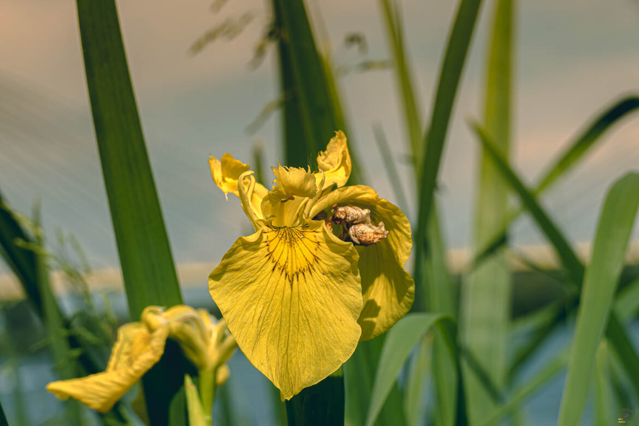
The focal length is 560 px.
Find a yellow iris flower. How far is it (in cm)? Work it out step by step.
Position in the image: (311, 267)
Edges: (295, 394), (339, 131)
Span in the image = √((339 - 295)² + (394 - 131)²) = 267 px
Actual span ≈ 8.0 cm
Distance = focal length × actual span / span in the image = 560 × 8.0 / 267 = 16.8 cm
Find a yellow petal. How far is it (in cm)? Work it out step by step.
Position in the image: (290, 302)
Edges: (269, 225), (312, 384)
Span in the image = √((312 - 269)² + (384 - 225)²) = 165 px
Actual span ≈ 4.7 cm
Distance = focal length × actual span / span in the image = 560 × 4.7 / 165 = 16.0 cm
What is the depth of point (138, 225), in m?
0.226
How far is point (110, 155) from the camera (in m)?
0.223
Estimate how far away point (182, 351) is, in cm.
23.2
